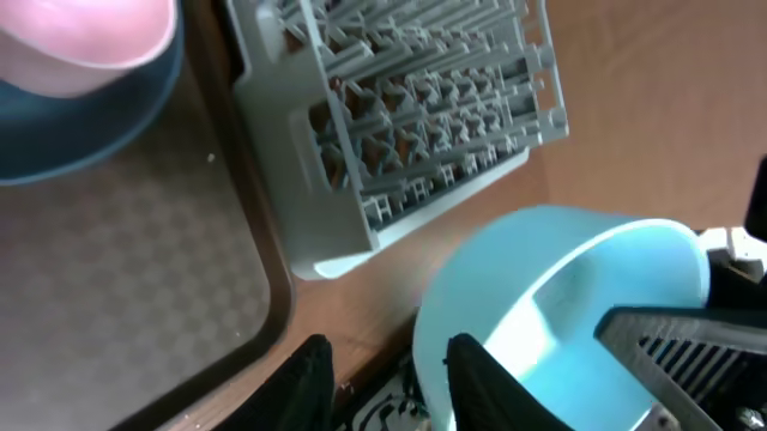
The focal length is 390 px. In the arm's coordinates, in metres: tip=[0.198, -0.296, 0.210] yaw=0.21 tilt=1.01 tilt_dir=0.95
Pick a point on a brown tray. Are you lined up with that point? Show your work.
Brown tray: at (121, 275)
Going straight down, the gripper lands at: (113, 303)
Gap right in the picture ≈ 0.002 m
Gap up in the picture ≈ 0.017 m
Picture right, in the arm's axes = (cos(yaw), sin(yaw)) = (cos(0.21), sin(0.21)) = (0.978, 0.208)
Picture up, in the arm's axes = (-sin(yaw), cos(yaw)) = (-0.208, 0.978)
Move = gap right × picture right + gap up × picture up = 0.002 × (0.978, 0.208) + 0.017 × (-0.208, 0.978) = (-0.002, 0.017) m
Target = tip + move = (0.198, -0.296) + (-0.002, 0.017) = (0.196, -0.279) m
Length of the move = √((-0.002)² + 0.017²) = 0.017 m
Lined up (within 0.02 m)? 0.017 < 0.02, so yes
